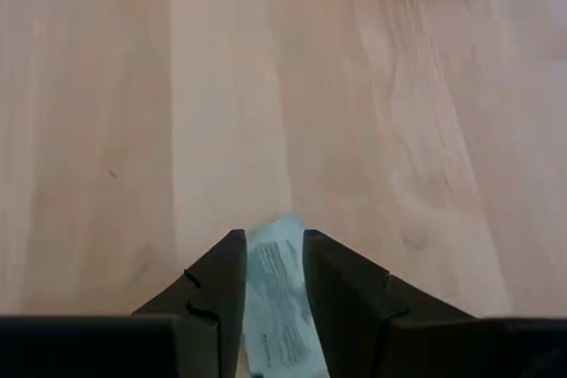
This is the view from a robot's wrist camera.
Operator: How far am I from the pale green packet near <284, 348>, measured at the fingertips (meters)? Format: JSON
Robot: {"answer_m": 0.05}
